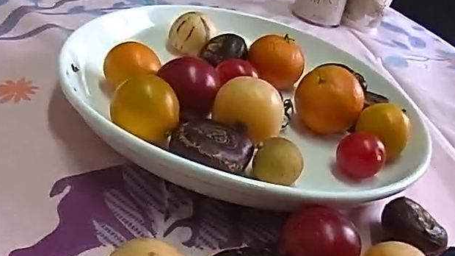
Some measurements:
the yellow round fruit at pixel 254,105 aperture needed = 1.7 in
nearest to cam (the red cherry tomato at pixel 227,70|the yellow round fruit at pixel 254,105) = the yellow round fruit
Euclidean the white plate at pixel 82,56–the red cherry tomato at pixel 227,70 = 4.0 in
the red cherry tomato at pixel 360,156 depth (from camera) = 10.1 in
